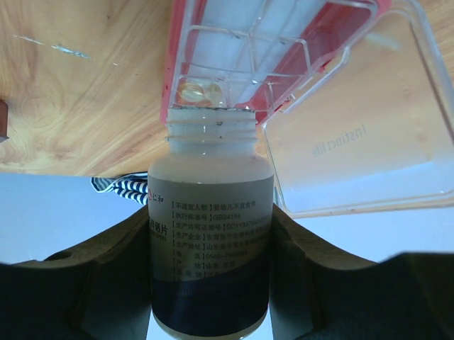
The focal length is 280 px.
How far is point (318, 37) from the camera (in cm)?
10.9
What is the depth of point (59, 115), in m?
0.18
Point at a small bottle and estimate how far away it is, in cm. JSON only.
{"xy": [210, 187], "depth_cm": 8.8}
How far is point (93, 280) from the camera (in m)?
0.07
